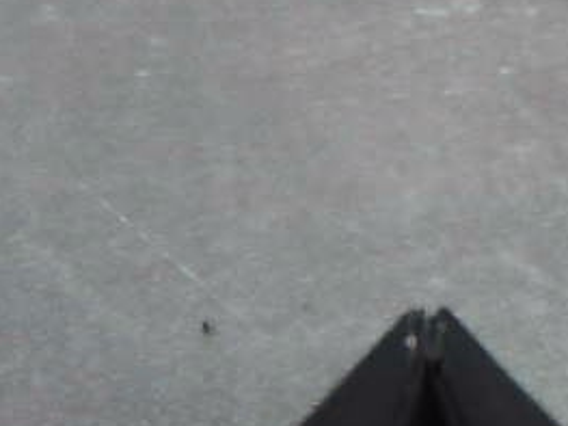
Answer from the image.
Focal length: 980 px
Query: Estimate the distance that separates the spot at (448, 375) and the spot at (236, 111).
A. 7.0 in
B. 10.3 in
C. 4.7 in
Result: B
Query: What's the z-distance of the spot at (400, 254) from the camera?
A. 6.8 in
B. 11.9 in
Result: B
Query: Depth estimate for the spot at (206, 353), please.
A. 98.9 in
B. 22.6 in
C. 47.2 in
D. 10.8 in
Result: D
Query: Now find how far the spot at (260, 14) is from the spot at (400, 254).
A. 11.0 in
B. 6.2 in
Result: B
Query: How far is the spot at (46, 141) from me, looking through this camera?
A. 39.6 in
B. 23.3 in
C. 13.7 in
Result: C
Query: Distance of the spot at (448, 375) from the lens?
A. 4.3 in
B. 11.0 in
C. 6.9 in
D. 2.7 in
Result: A
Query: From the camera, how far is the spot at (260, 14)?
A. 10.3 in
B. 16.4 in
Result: B
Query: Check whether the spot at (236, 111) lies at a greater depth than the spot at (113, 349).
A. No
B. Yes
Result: B
